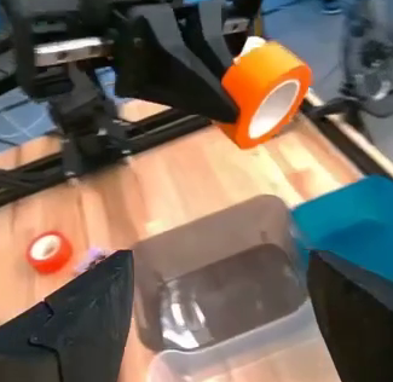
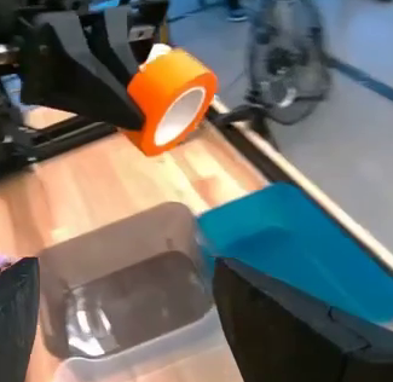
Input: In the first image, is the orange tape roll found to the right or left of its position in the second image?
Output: right
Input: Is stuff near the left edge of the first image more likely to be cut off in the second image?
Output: yes
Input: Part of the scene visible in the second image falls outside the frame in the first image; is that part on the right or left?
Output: right
